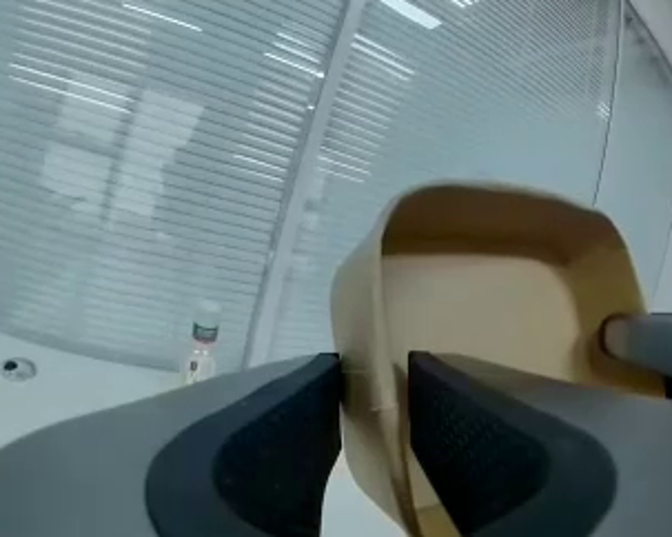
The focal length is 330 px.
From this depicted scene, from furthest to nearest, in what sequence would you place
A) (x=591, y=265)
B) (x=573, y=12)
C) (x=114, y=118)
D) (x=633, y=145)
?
(x=633, y=145) → (x=573, y=12) → (x=114, y=118) → (x=591, y=265)

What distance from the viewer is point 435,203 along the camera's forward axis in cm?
13.6

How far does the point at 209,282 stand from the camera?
25.27 inches

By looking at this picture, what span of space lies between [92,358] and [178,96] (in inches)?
20.73

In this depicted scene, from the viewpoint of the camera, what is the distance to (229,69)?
52.7 cm

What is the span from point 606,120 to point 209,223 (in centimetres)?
135.8

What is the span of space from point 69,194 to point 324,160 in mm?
481

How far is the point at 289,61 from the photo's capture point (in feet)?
1.818

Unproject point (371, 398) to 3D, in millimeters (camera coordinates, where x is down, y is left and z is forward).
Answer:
(43, -11, 111)

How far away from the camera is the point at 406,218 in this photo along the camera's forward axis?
0.140 m

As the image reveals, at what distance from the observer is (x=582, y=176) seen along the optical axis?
944 mm

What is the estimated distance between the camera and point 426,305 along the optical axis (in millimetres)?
152

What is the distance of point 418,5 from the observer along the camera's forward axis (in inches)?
23.46

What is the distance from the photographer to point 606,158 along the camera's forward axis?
3.191ft

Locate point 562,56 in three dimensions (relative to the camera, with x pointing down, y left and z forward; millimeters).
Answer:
(-648, -724, 782)

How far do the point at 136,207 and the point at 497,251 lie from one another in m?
0.599

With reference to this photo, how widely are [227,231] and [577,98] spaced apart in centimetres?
114.1

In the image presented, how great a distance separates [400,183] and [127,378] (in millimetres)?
680

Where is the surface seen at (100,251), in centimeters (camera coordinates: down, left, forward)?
(-1.4, 42.9, 55.7)

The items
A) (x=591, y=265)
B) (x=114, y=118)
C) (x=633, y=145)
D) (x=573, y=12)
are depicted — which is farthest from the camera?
(x=633, y=145)

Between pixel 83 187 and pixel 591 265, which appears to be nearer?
pixel 591 265

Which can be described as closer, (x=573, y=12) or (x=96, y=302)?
(x=96, y=302)

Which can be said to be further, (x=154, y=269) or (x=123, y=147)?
(x=154, y=269)
